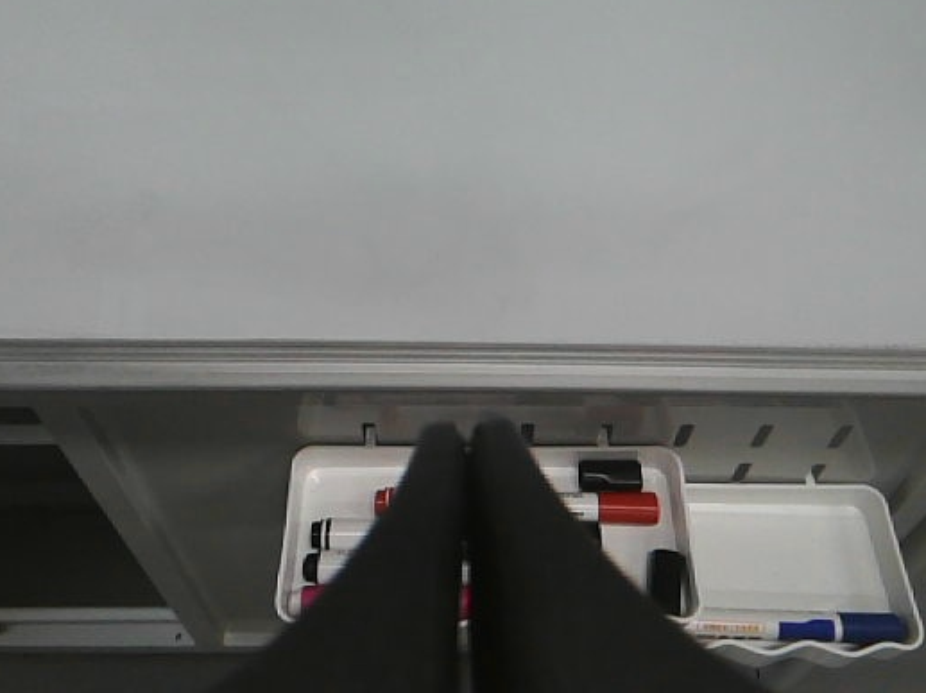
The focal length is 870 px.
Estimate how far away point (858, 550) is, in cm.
47.9
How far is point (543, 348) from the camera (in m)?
0.326
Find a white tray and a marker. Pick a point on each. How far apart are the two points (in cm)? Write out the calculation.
White tray: at (812, 548), depth ~ 48.0 cm
Marker: at (613, 509), depth ~ 44.1 cm
Offset in the image plane ~ 11.8 cm
Depth offset = 48.0 - 44.1 = 3.9 cm
Total distance = sqrt(offset in the image plane**2 + depth offset**2) = sqrt(11.8**2 + 3.9**2) = 12.4 cm
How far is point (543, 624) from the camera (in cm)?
6.9
